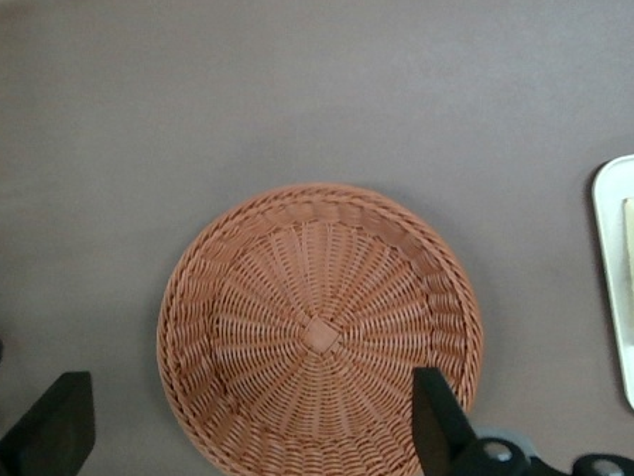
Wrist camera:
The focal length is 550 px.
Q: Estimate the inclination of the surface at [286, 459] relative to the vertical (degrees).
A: 32 degrees
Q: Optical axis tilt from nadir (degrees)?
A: 7 degrees
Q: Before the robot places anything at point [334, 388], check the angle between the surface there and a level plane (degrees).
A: 5 degrees
